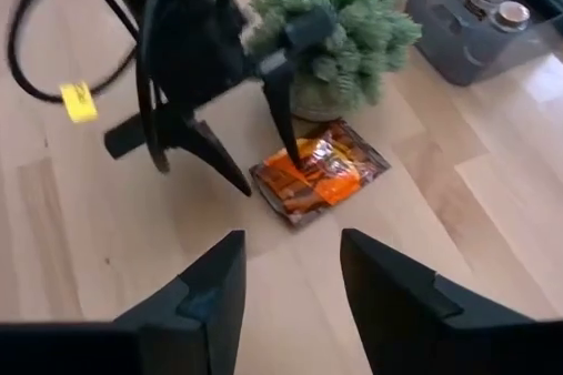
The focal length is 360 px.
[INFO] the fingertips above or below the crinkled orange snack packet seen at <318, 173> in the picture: Below
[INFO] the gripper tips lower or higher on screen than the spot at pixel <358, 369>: Higher
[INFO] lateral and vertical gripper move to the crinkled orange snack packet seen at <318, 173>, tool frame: Right by 4.3 cm, down by 5.0 cm
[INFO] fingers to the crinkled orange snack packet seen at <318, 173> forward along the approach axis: 23.1 cm
